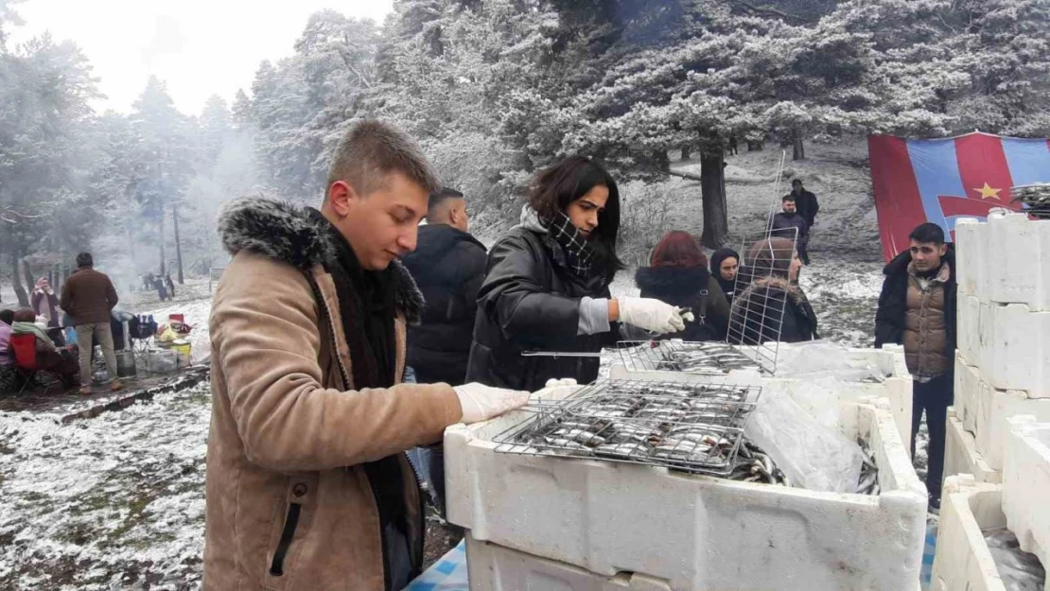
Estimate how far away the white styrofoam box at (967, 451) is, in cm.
303.3
